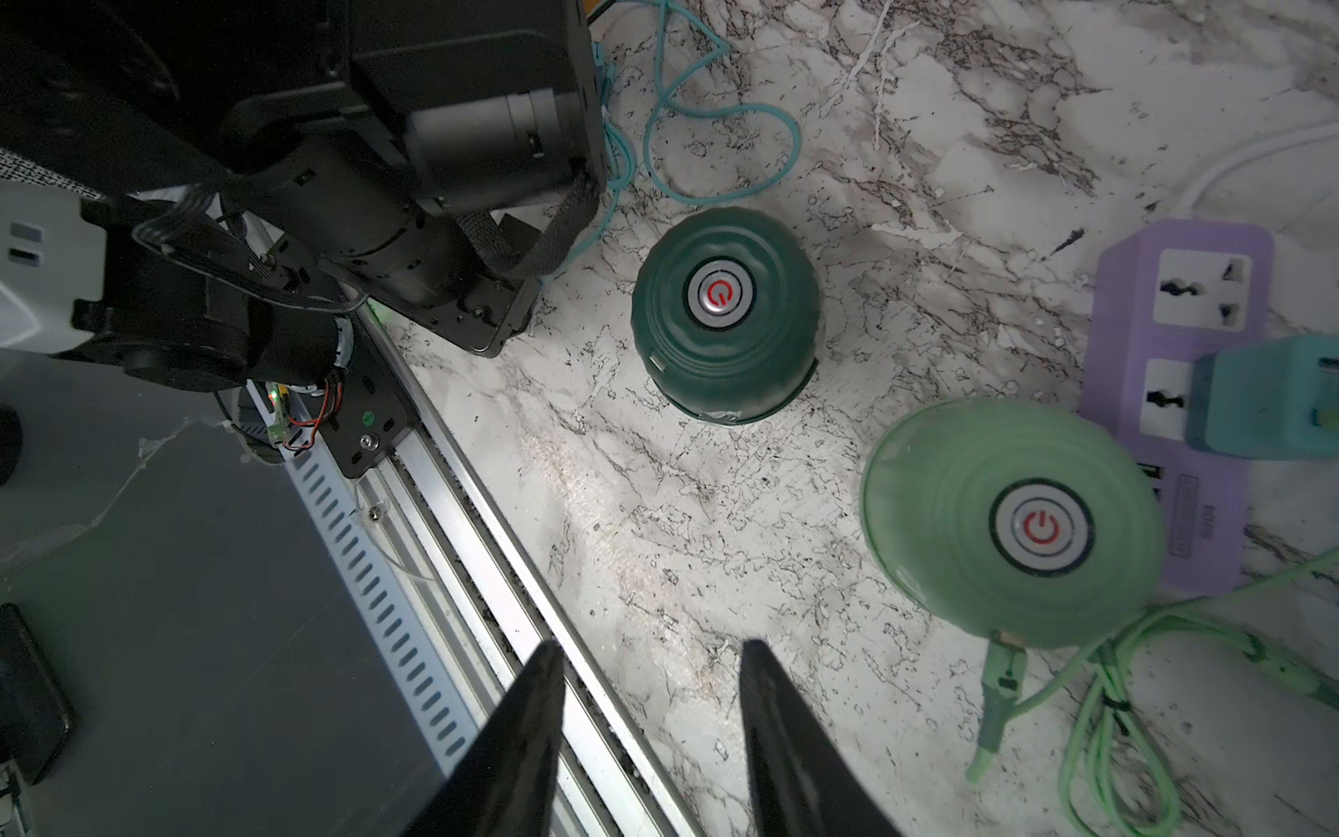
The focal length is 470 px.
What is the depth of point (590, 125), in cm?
13.4
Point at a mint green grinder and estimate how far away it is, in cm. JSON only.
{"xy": [1015, 520], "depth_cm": 15.5}
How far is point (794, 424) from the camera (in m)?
0.284
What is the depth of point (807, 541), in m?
0.275
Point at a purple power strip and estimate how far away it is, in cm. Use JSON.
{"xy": [1189, 246], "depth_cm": 21.9}
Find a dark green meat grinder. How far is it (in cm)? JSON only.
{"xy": [722, 320], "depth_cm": 18.2}
